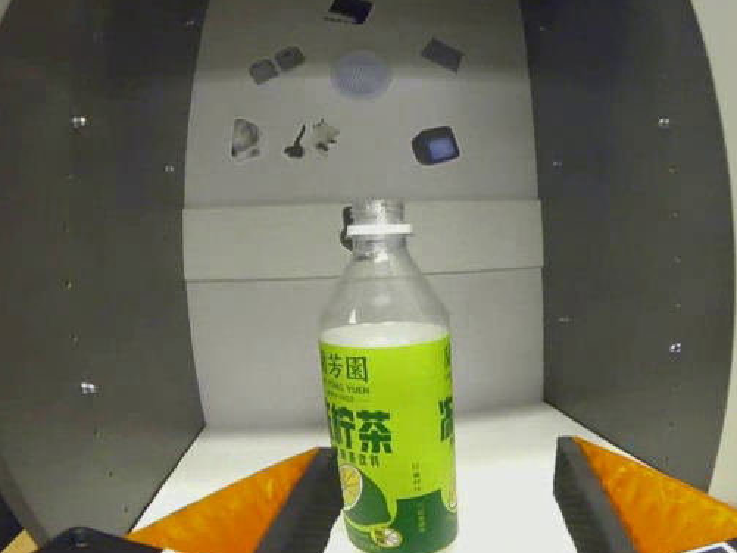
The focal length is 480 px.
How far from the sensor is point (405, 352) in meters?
0.197

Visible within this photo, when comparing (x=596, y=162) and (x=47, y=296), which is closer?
(x=47, y=296)

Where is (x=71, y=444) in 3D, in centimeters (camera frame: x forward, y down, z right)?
(20.1, 10.5, -16.3)

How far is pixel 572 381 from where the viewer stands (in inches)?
15.68

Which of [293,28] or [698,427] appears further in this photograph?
[293,28]

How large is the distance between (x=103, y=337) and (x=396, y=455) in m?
0.197

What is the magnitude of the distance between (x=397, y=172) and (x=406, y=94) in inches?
3.75

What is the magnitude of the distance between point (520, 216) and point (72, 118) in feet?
1.297

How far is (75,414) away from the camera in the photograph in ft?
0.700

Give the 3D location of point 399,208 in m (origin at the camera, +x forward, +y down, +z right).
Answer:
(0.220, -0.037, 0.014)

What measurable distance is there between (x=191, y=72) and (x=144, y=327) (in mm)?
296

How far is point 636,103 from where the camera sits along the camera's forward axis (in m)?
0.267

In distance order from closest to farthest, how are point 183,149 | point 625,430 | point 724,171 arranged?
point 724,171 → point 625,430 → point 183,149

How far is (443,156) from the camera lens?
1.467 feet

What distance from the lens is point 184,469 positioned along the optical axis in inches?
13.51

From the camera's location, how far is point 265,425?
462 mm

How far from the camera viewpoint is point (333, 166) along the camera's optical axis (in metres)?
0.447

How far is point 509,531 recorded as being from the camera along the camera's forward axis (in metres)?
0.233

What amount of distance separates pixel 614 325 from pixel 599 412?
94 mm

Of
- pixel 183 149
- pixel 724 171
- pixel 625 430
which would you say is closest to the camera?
pixel 724 171

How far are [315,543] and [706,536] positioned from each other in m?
0.102

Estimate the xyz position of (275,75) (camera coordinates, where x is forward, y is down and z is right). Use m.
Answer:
(0.441, -0.232, -0.103)
